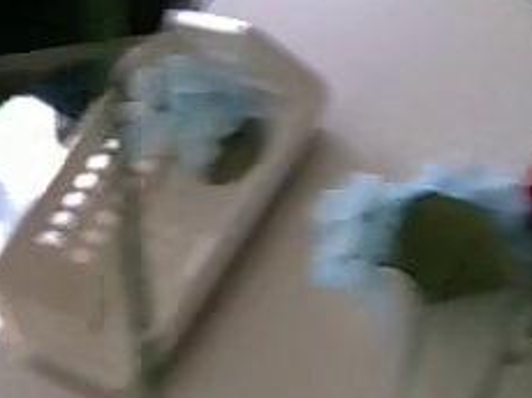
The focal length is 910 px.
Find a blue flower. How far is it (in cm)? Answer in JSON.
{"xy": [193, 109], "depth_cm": 91.1}
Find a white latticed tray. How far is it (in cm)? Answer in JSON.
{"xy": [61, 281], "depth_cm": 100.8}
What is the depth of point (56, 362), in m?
0.801
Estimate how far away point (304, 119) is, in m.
0.853
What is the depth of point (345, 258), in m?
0.603
